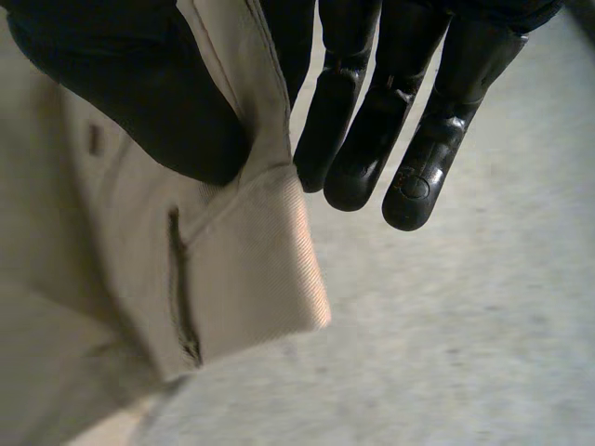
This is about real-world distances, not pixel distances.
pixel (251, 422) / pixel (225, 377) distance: 7.8 centimeters
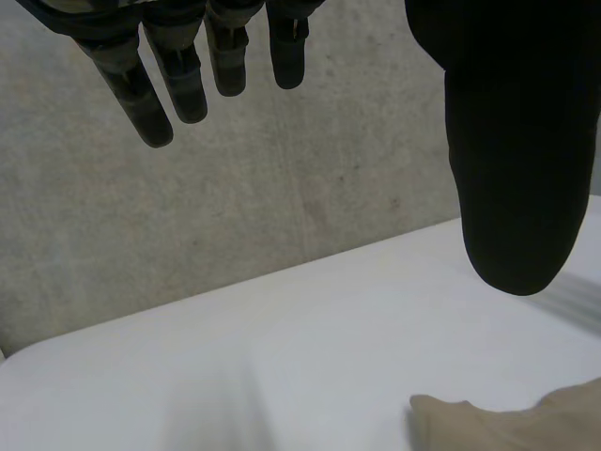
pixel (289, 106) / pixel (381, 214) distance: 29.7 centimeters
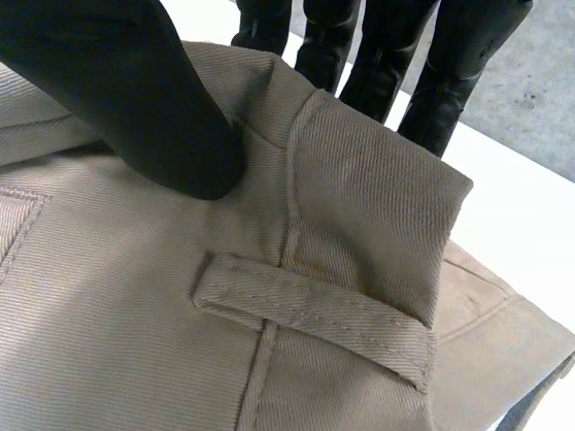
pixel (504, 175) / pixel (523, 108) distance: 11.4 centimeters
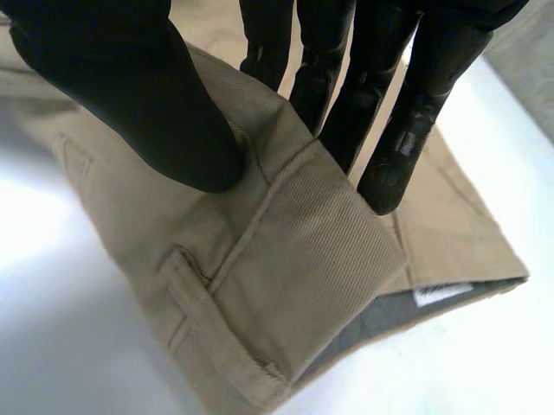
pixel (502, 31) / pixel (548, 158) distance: 24.9 centimeters
